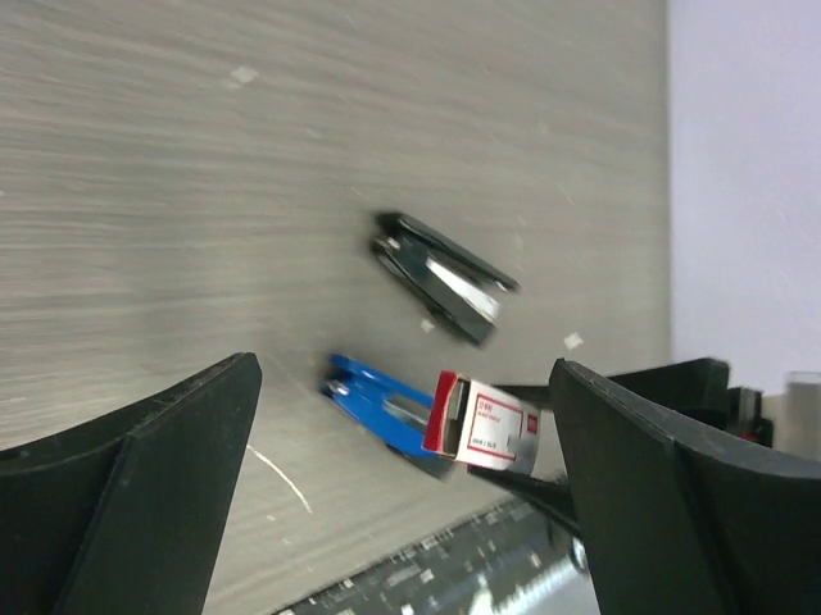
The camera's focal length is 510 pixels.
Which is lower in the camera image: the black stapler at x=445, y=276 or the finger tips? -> the finger tips
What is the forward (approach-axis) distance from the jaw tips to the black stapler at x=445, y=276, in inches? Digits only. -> 8.3
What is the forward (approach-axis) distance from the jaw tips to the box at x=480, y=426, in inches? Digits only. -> 1.2
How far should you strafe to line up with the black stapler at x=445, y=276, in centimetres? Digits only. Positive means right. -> 3.1
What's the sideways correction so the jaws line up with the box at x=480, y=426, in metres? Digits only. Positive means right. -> 0.036
